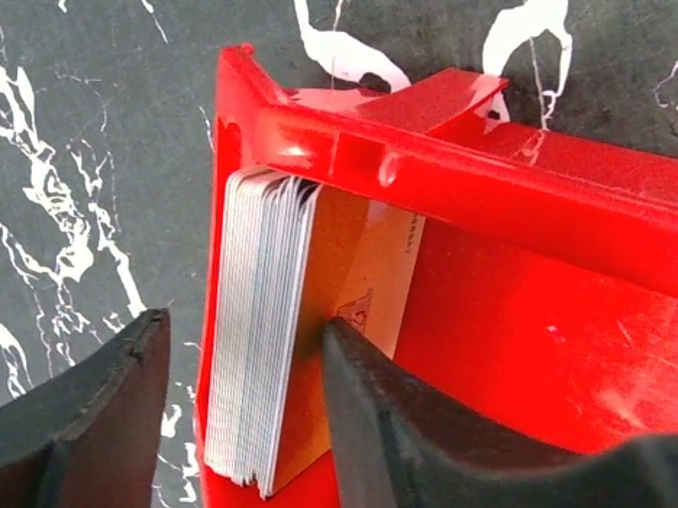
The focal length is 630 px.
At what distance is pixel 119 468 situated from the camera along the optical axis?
0.09m

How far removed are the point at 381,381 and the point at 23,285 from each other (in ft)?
0.71

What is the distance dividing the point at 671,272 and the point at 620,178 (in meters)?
0.05

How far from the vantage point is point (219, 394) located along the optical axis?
0.14 metres

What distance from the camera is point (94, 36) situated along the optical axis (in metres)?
0.20

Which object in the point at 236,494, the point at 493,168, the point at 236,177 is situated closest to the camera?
the point at 493,168

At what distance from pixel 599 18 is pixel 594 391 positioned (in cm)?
9.2

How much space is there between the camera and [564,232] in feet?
0.30

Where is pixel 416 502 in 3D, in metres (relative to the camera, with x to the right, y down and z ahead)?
(0.008, 0.027, 0.069)

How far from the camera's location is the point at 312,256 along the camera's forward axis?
0.12 metres

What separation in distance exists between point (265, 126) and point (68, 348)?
20.1 centimetres

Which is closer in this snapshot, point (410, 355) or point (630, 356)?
point (630, 356)

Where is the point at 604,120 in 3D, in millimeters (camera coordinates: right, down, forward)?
(60, -30, 152)

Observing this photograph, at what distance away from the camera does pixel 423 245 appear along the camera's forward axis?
0.567 ft

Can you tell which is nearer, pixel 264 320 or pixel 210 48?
pixel 264 320

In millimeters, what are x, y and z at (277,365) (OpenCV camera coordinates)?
(-13, 23, 129)

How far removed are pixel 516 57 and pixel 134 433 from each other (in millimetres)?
119

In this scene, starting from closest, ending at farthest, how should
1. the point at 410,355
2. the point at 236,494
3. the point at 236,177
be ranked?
the point at 236,177, the point at 236,494, the point at 410,355

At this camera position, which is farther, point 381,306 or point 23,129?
point 23,129

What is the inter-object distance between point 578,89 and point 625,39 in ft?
0.04

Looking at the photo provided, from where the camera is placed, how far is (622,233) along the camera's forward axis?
90 millimetres

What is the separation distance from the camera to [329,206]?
0.389 ft

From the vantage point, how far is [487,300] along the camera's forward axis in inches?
6.84
